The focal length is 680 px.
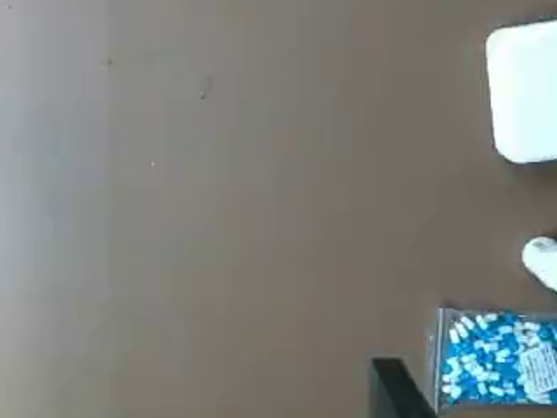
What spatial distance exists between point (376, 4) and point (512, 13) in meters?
0.110

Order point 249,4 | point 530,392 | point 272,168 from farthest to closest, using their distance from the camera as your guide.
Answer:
1. point 530,392
2. point 272,168
3. point 249,4

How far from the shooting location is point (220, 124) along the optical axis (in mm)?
563

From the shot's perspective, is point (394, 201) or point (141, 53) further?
point (394, 201)

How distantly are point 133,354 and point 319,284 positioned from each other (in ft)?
0.582

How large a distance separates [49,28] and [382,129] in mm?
291

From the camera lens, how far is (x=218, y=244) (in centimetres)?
58.9

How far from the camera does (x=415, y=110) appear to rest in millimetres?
568

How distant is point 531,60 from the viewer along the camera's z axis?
1.728 feet

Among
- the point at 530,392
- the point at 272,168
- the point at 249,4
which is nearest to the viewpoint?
the point at 249,4

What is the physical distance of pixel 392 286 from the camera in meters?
0.606

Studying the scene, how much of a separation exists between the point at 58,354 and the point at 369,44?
1.265 ft

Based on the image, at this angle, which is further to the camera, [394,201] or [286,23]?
[394,201]

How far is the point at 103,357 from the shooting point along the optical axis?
611 millimetres

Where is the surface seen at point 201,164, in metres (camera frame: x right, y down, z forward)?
(-0.066, -0.038, 0.571)

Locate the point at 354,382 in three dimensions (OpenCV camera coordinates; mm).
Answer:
(65, 151, 627)

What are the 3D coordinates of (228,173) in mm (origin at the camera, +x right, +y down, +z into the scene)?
(-43, -31, 574)

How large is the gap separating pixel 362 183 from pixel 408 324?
0.133m

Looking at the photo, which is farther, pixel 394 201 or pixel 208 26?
pixel 394 201

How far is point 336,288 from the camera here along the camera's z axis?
60.4cm

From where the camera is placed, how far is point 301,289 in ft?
1.979

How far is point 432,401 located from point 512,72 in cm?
29.8

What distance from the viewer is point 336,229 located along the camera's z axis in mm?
591
